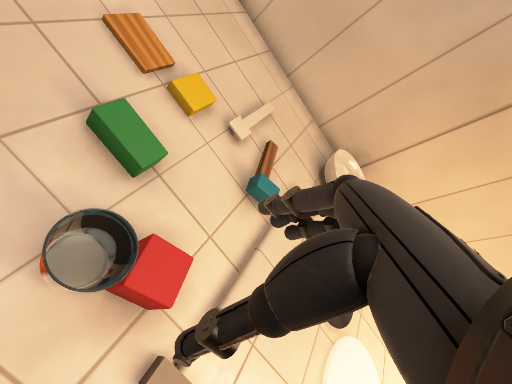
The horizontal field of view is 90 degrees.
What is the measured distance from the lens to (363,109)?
23.95 inches

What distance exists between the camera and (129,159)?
272 millimetres

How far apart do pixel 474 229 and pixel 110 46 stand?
83.6 centimetres

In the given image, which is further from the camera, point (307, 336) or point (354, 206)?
point (307, 336)

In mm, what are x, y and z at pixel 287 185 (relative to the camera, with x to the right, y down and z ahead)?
(60, -12, 495)

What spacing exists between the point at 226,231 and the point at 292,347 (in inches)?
7.11

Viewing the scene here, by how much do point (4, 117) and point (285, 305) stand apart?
292 mm

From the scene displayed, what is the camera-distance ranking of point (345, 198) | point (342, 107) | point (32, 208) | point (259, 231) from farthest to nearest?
point (342, 107) → point (259, 231) → point (32, 208) → point (345, 198)

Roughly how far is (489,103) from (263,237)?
1.690 ft

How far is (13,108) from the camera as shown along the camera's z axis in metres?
0.235

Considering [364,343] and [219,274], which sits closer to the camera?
[219,274]

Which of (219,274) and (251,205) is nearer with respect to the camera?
(219,274)

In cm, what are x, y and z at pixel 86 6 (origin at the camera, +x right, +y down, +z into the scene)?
(-21.1, -23.1, 32.1)

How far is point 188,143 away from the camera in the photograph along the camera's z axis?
0.362 meters

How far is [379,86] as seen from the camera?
0.569 m

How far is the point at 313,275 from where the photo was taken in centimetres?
7.7

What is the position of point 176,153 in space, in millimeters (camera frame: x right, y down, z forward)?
(-105, -51, 342)

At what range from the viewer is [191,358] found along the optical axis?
0.107m

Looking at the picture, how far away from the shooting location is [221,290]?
321 millimetres

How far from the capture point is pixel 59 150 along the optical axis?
24.9 cm

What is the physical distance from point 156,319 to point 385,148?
607mm

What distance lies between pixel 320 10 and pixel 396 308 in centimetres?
64.3

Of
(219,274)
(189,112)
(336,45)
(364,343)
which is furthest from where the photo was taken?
(336,45)
